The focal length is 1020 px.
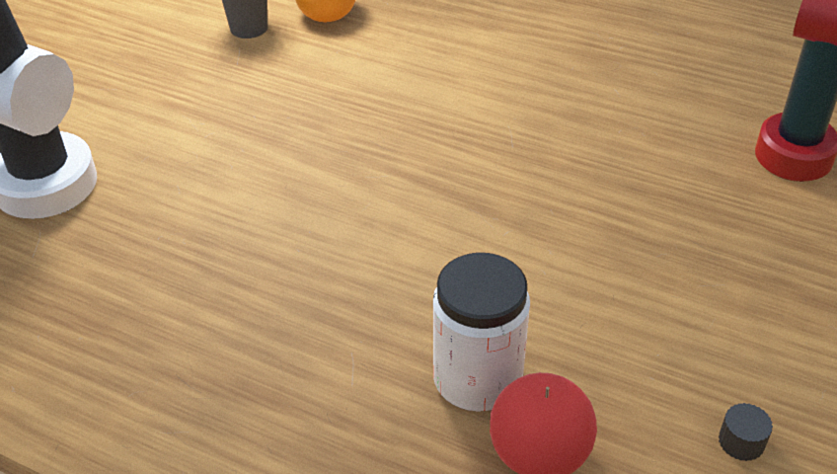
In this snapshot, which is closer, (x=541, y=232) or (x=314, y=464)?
(x=314, y=464)

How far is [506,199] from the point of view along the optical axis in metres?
1.007

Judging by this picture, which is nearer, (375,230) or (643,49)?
(375,230)

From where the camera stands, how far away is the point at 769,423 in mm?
784

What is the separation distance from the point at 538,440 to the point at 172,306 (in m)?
0.365

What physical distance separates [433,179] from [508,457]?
0.361 m

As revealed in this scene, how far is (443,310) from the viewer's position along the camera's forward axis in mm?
764

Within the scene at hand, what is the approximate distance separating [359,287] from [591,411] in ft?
0.859

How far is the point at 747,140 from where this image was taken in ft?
3.502

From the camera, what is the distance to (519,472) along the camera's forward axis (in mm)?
756

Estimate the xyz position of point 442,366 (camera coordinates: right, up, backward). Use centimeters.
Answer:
(1.9, -10.2, -80.4)

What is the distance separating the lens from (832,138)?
101.3cm

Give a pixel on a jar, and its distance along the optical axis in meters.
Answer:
(479, 329), 0.756 meters

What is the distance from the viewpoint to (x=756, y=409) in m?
0.793

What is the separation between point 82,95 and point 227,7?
0.194 m

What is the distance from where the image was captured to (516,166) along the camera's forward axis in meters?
1.043

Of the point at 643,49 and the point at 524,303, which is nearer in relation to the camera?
the point at 524,303

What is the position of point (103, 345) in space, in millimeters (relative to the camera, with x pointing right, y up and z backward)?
(-273, -94, -882)
